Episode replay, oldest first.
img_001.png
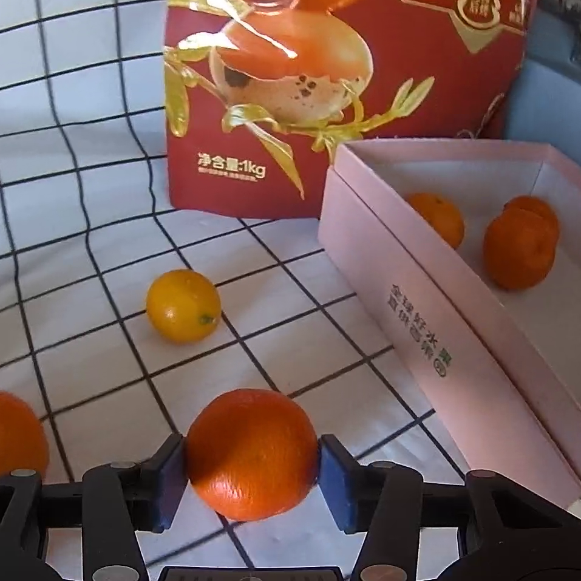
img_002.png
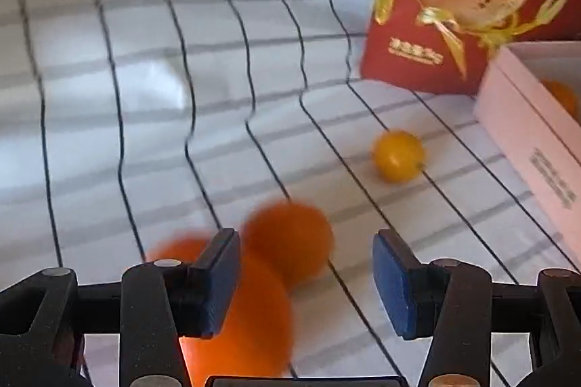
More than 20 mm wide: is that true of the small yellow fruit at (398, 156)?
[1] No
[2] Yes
[2]

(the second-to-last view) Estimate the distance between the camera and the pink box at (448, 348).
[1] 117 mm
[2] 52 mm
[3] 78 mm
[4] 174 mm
[4]

